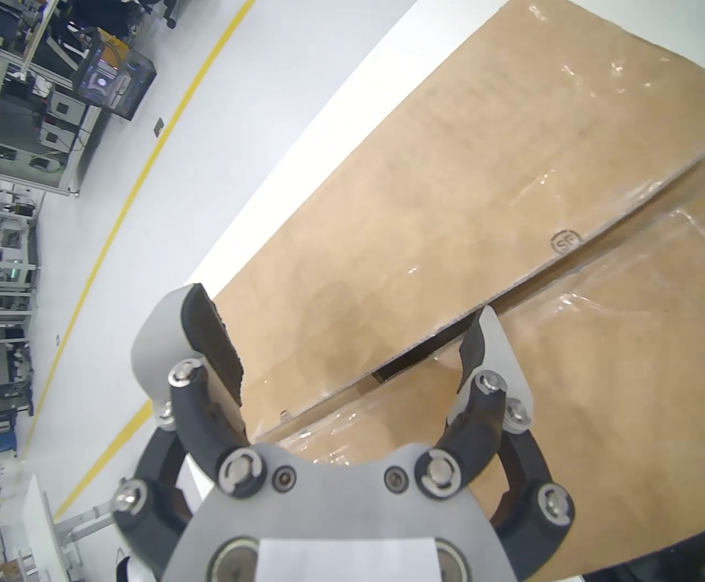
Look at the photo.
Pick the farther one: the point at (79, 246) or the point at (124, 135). point at (79, 246)
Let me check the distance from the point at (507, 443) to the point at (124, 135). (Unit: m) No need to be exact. 3.0
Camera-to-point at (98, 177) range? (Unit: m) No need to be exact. 2.3
